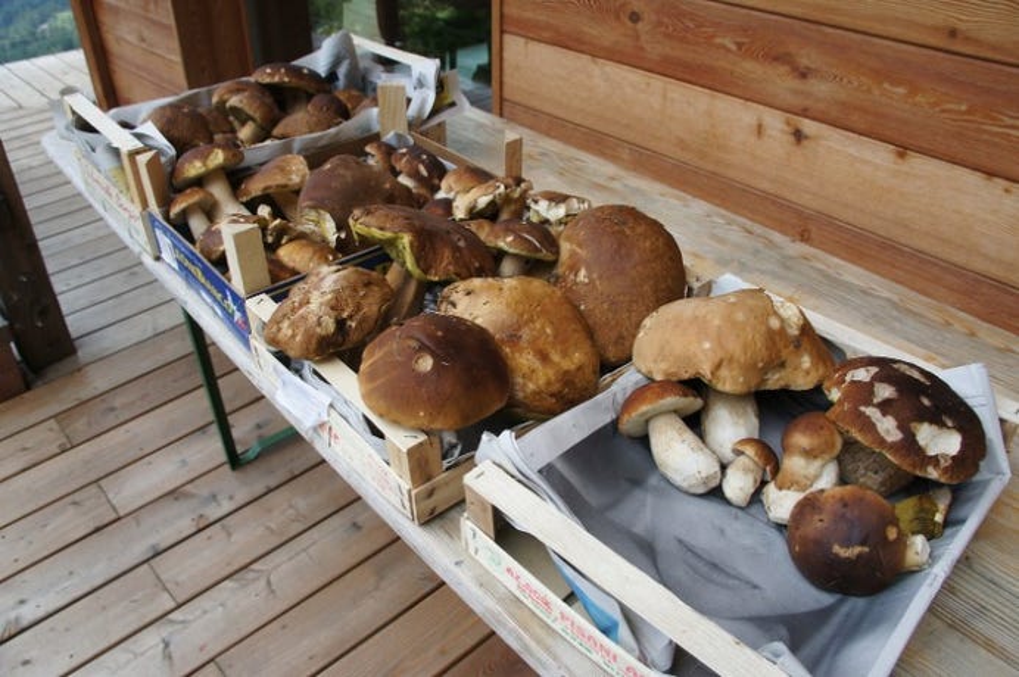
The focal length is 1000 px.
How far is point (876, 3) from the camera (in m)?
1.009
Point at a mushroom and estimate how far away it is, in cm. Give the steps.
Position in the image: (901, 424)
Endpoints: (823, 384), (978, 465)
Size in the image = sqrt((978 - 823)^2 + (465 - 384)^2) = 175 px
Physical size ≈ 12.2 cm
Distance from the camera = focal length * physical size / size in the image = 1000 * 12.2 / 175 = 69.7 cm
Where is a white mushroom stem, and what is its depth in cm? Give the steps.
Position in the image: (682, 455)
Endpoints: (651, 418), (710, 489)
Size in the image = sqrt((710 - 651)^2 + (489 - 418)^2) = 92 px
Physical size ≈ 6.8 cm
Distance from the camera = focal length * physical size / size in the image = 1000 * 6.8 / 92 = 73.9 cm
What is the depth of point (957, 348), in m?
1.013
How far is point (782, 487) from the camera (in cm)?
71.7
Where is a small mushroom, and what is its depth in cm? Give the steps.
Position in the image: (851, 540)
Endpoints: (790, 523), (926, 562)
Size in the image = sqrt((926 - 790)^2 + (562 - 523)^2) = 141 px
Physical size ≈ 9.4 cm
Distance from the camera = focal length * physical size / size in the image = 1000 * 9.4 / 141 = 66.7 cm
